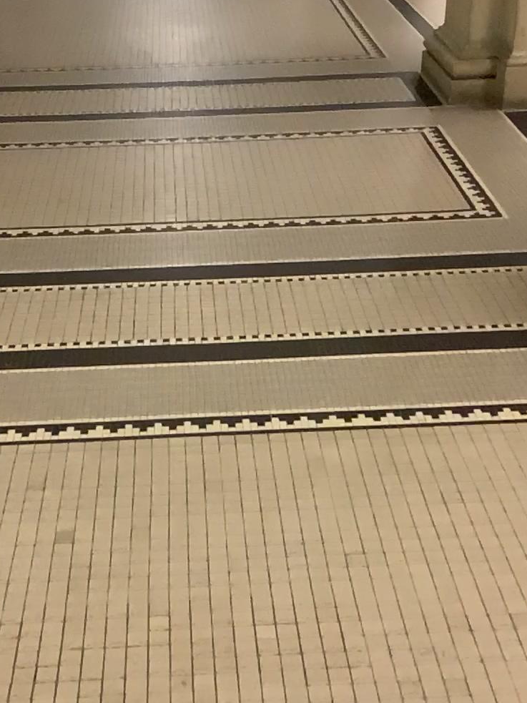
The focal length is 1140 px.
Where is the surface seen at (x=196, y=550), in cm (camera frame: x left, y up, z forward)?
(15, -46, 264)

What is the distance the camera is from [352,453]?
2997mm

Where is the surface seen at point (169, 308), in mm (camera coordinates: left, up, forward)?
(310, 141, 3774)

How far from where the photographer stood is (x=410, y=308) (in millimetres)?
3748

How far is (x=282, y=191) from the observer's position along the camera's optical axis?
4692mm

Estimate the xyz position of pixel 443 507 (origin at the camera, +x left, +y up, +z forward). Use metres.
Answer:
(-0.43, -0.37, 2.78)

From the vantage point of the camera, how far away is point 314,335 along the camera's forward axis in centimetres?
359

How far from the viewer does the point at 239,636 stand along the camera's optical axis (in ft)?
7.81

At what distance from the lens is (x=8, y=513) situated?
2775 millimetres

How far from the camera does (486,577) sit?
2.54 metres

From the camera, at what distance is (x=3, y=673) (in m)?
2.28

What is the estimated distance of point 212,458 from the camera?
298cm
